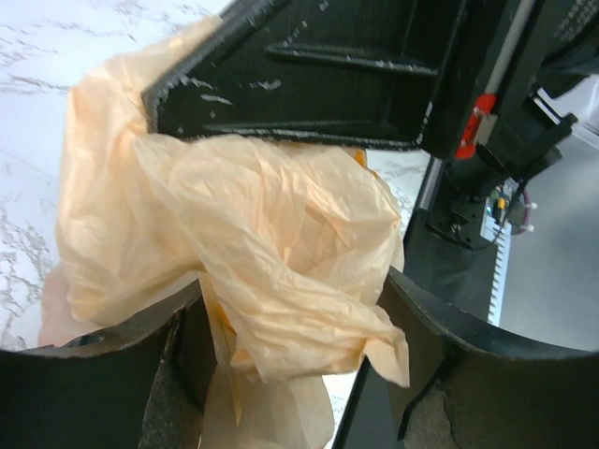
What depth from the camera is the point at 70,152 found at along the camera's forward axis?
0.089m

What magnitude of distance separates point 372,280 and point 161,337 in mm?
55

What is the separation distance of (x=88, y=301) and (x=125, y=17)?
0.487 m

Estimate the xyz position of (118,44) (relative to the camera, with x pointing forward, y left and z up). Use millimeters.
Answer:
(434, 223, 217)

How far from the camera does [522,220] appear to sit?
494 millimetres

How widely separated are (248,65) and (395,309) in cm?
7.8

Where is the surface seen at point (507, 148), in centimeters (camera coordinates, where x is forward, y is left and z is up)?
(37.5, -20.9, 8.0)

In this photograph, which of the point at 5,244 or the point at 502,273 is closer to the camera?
the point at 5,244

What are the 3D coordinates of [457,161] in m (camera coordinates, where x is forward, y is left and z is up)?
(0.461, -0.193, 0.082)

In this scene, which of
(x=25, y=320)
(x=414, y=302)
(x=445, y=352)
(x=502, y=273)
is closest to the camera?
(x=445, y=352)

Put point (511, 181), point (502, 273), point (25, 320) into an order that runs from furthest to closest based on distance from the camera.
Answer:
point (511, 181), point (502, 273), point (25, 320)

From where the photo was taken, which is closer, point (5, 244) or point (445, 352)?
point (445, 352)

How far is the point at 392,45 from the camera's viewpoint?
10.8cm

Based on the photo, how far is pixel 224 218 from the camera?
0.279 feet

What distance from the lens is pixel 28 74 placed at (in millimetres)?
380

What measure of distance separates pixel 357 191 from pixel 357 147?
1.9cm

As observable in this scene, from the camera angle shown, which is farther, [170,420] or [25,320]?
[25,320]

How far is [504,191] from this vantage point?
0.512 m

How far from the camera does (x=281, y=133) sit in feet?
0.345

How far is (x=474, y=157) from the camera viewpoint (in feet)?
1.426

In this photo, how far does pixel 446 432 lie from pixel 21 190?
1.266 feet

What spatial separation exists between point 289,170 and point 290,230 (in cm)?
1.6

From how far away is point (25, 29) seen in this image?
1.327 feet
